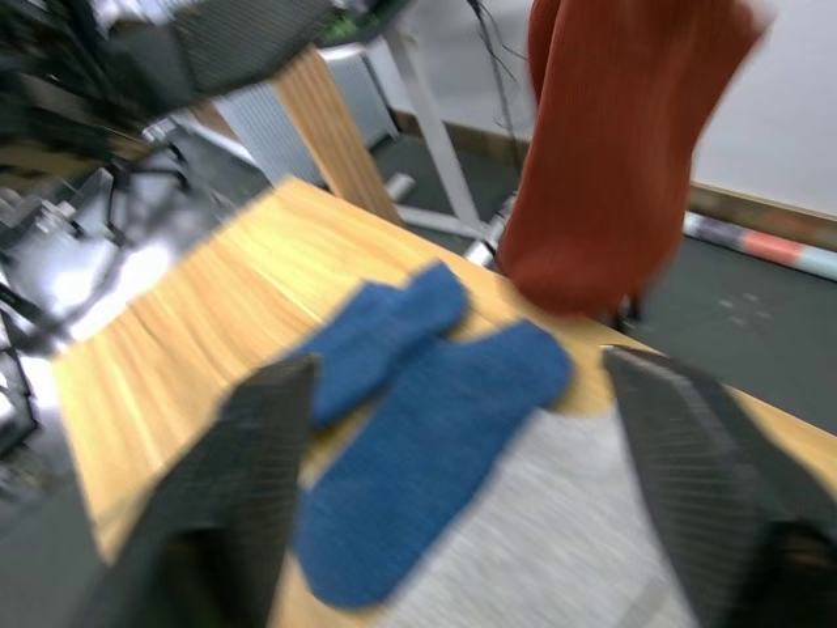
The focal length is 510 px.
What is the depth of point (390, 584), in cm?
22.0
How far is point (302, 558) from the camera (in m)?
0.241
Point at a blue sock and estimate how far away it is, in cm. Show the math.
Pixel: (458, 402)
Edge pixels: (308, 584), (530, 324)
Size in the image = √((530 - 308)² + (584 - 324)²) = 342 px
Actual size ≈ 17.1 cm
Depth = focal length · actual size / size in the image = 510 · 17.1 / 342 = 25.5 cm
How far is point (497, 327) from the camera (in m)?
0.293
